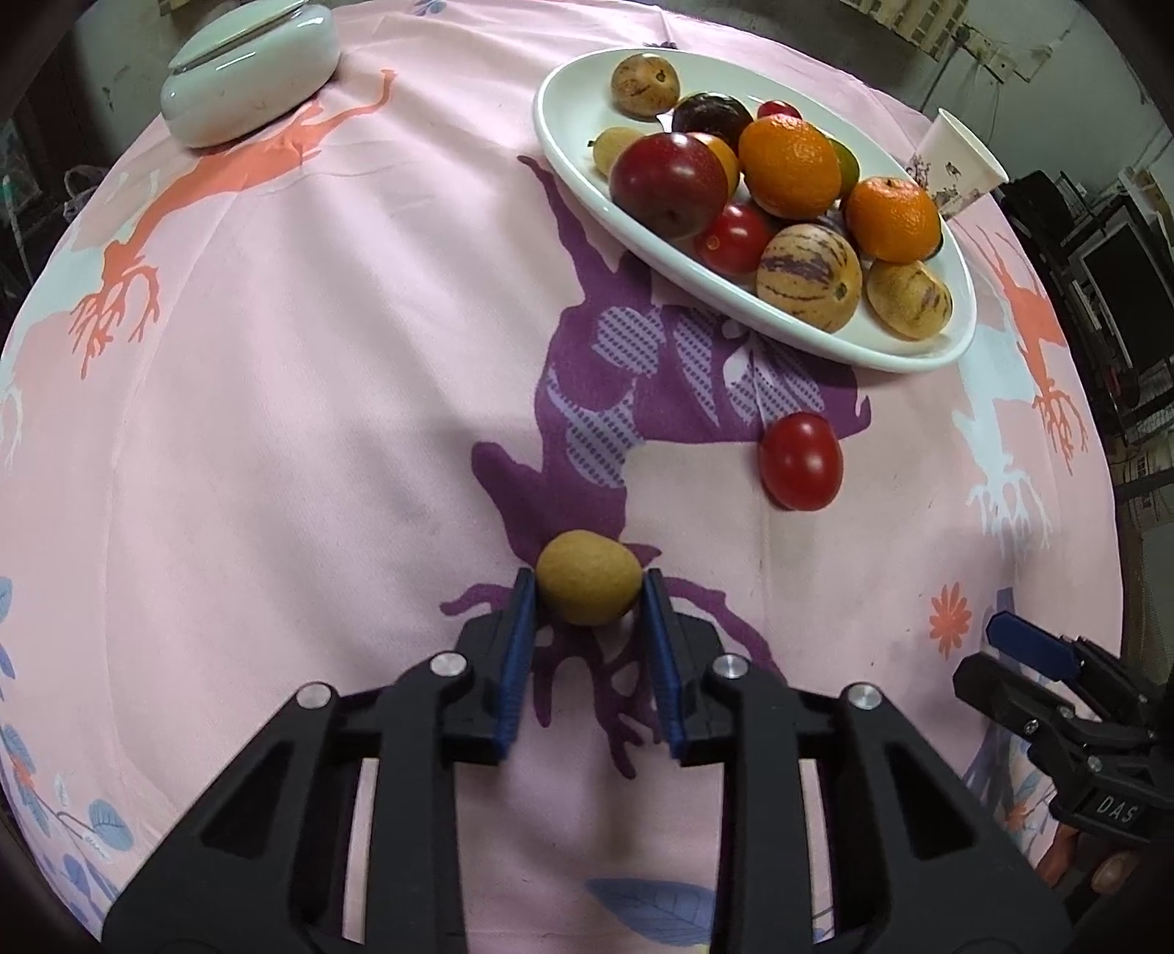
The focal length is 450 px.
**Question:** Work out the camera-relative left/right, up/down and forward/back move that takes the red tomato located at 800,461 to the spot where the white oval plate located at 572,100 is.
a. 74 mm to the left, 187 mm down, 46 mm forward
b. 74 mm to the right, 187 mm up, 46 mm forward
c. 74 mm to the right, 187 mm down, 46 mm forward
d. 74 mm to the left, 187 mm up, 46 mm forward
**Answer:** d.

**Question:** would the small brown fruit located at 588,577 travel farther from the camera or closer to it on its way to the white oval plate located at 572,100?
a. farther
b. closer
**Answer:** a.

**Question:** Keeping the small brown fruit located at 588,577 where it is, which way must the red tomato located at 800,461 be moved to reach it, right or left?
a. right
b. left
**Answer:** b.

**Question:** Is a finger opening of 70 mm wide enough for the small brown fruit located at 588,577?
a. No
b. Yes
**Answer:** b.

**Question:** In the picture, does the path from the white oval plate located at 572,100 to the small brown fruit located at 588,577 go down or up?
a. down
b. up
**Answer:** a.

